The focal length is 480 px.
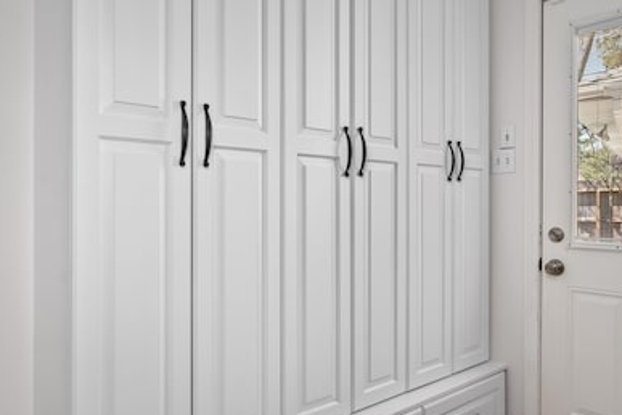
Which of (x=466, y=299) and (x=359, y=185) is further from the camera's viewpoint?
(x=466, y=299)

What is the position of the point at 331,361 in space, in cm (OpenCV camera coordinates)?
(7, 55, 172)

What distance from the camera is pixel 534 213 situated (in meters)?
2.33

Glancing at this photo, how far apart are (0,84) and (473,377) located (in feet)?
7.23

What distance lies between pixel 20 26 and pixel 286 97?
35.0 inches

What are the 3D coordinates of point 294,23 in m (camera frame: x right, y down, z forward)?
(-0.05, -0.62, 1.62)

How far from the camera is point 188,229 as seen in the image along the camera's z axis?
4.48 ft

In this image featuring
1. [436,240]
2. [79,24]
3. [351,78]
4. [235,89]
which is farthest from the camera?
[436,240]

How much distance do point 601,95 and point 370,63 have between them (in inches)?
42.7

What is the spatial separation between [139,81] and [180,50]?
0.16m

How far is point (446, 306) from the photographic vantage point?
2.17 m

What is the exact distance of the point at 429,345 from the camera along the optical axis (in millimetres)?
2086

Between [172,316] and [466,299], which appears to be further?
[466,299]

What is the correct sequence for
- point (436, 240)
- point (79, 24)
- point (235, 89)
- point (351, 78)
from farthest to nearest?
point (436, 240) → point (351, 78) → point (235, 89) → point (79, 24)

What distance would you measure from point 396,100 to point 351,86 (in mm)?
256

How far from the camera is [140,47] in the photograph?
1.29 meters

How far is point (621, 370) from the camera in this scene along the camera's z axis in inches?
80.6

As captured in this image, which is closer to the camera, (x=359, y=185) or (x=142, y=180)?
(x=142, y=180)

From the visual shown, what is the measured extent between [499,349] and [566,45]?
150cm

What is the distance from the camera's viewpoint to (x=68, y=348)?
1206 mm

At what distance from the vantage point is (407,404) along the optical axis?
6.22ft

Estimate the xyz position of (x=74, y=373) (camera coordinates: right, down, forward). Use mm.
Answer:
(-586, 413, 1187)

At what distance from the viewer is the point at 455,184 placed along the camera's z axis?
223 cm
